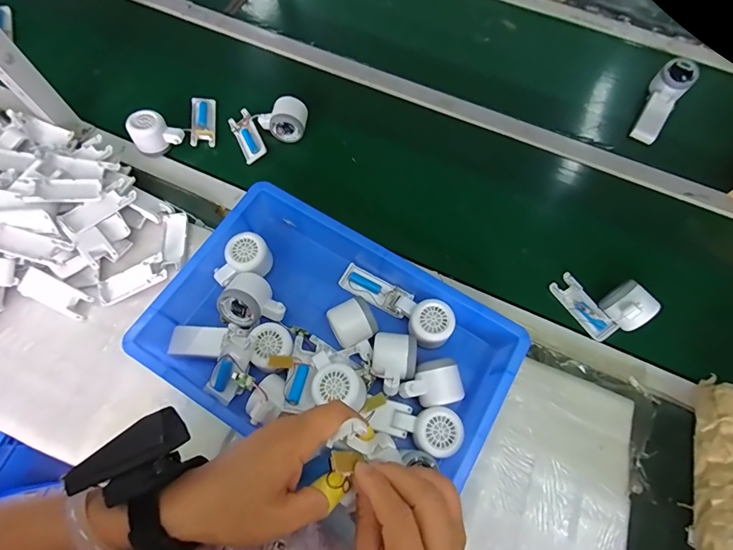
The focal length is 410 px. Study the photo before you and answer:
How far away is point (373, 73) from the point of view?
78.3 centimetres

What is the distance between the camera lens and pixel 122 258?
62.1cm

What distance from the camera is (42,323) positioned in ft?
1.889

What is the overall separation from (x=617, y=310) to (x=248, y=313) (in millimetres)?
495

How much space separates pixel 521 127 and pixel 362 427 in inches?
26.10

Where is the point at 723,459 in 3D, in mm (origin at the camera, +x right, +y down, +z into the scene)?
(395, 204, 455)

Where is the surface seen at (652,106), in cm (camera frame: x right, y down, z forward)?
(51.2, -30.2, 73.6)

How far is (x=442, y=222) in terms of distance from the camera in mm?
874

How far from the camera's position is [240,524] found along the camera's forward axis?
0.257 metres

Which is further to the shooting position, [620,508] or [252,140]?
[252,140]

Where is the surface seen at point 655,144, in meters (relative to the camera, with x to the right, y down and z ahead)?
(0.508, -0.230, 0.723)

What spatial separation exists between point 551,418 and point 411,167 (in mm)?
543

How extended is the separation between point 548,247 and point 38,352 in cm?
84.7

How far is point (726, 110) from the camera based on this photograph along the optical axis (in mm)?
739

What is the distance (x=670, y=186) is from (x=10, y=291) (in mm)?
1040

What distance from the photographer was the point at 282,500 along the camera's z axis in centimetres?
26.1

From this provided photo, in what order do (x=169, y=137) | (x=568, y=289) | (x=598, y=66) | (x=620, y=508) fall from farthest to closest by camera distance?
(x=598, y=66)
(x=169, y=137)
(x=568, y=289)
(x=620, y=508)

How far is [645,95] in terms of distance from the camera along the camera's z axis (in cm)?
76.1

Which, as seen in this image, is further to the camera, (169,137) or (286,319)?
(169,137)

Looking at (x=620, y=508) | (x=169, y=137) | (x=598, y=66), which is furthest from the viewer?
(x=598, y=66)

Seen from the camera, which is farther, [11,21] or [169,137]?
[11,21]

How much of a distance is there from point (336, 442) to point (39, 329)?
51.9 cm

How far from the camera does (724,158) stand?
0.688m
